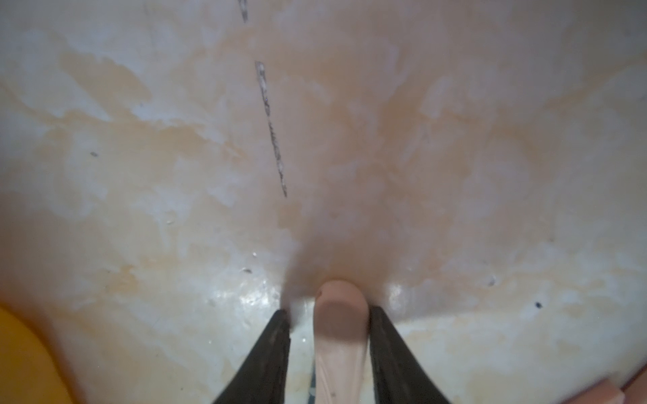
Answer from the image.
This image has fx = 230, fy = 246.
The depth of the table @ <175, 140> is 8 cm.
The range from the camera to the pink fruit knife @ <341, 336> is 9 cm.
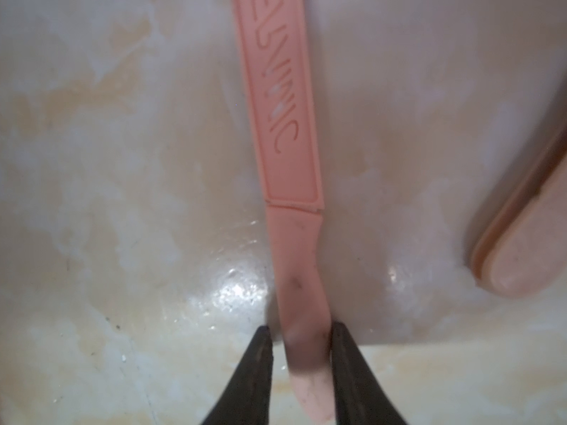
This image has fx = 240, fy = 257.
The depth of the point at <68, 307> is 11 cm.
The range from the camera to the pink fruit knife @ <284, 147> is 8 cm.
